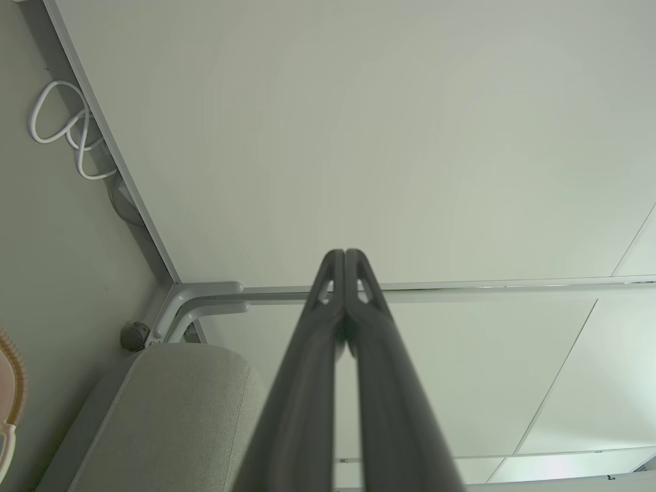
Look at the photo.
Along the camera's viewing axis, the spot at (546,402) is 124.0 cm out.
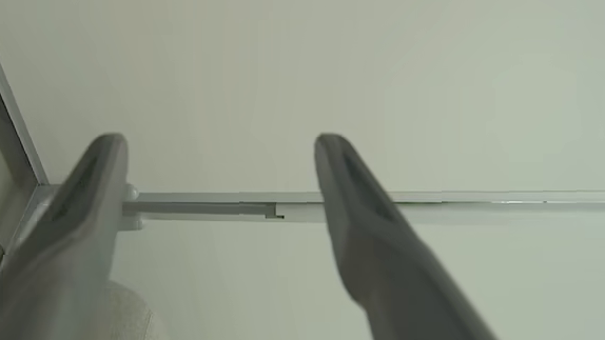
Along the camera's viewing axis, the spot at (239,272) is 108.5 cm out.
